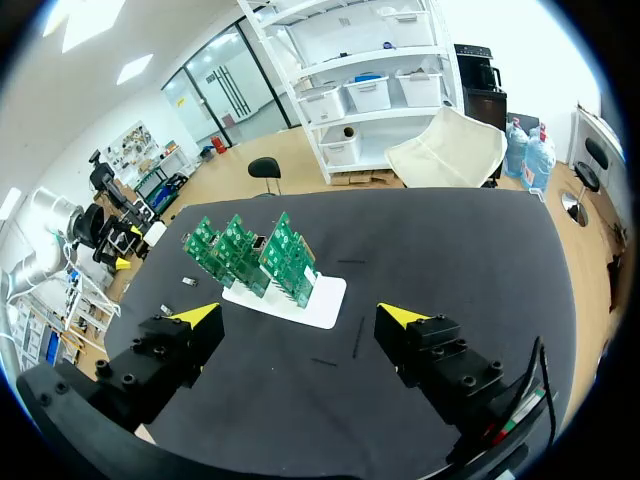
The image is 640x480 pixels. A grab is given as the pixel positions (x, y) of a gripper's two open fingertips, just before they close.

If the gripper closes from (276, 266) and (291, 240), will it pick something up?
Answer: No

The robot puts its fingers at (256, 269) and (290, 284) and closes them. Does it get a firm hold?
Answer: Yes

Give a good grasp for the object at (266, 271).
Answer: [[263, 283], [302, 226]]

